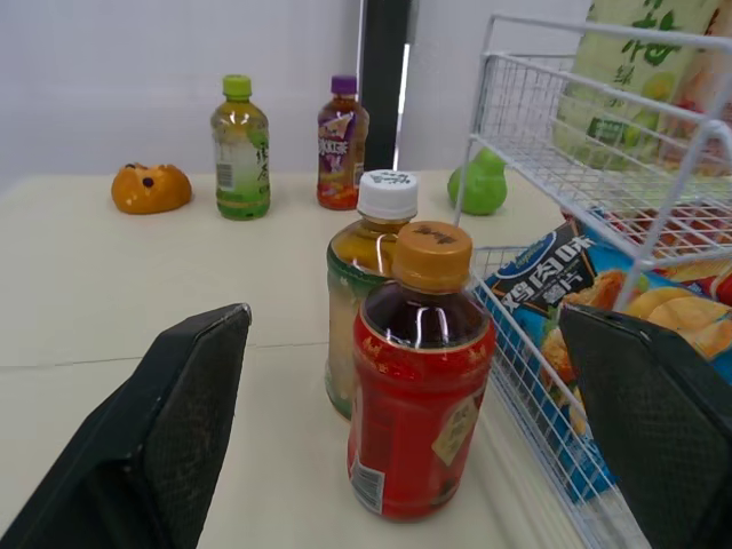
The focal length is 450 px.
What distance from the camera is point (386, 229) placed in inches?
9.20

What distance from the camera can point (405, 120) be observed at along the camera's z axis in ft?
2.721

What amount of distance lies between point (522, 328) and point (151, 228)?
41.2cm

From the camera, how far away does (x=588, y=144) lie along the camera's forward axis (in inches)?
10.51

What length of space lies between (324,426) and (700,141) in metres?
0.239

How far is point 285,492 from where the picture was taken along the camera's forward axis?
0.245 m

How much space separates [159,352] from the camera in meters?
0.072

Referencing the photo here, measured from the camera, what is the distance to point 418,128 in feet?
2.746

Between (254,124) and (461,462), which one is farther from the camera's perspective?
(254,124)

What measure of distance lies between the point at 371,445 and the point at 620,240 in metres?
0.143

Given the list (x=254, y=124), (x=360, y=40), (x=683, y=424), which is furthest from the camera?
(x=360, y=40)

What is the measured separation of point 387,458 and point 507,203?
19.21 inches

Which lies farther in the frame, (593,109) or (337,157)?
(337,157)

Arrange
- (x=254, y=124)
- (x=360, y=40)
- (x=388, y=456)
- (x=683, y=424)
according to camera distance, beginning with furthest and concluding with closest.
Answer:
(x=360, y=40) > (x=254, y=124) > (x=388, y=456) > (x=683, y=424)

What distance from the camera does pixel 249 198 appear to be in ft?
1.693

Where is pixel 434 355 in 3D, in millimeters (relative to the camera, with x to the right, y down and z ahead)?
(26, 31, 175)

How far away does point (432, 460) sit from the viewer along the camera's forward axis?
204mm

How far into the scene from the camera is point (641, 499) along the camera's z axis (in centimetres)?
7.3

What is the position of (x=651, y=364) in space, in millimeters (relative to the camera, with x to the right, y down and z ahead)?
(45, 14, 70)

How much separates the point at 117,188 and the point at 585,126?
492 millimetres

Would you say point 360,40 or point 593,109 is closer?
point 593,109

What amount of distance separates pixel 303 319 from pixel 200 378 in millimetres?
303

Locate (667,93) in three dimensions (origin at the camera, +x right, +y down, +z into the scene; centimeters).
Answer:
(16.6, -10.0, 24.6)
